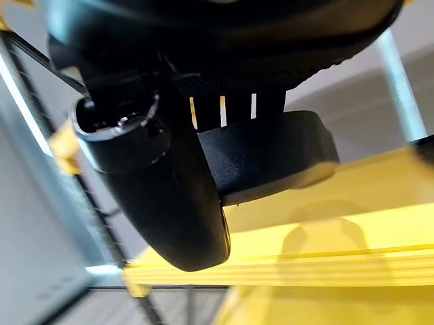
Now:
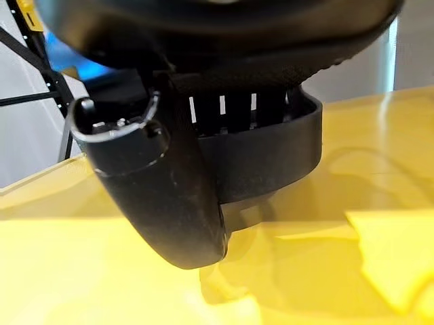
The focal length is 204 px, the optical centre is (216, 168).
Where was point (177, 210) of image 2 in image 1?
on the gripper
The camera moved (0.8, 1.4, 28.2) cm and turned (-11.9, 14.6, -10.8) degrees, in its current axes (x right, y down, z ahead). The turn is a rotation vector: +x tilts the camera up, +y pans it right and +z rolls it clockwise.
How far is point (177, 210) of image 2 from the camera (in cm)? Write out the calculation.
In image 1: it moves with the camera, so can't triangulate
Depth ≈ 6.0 cm
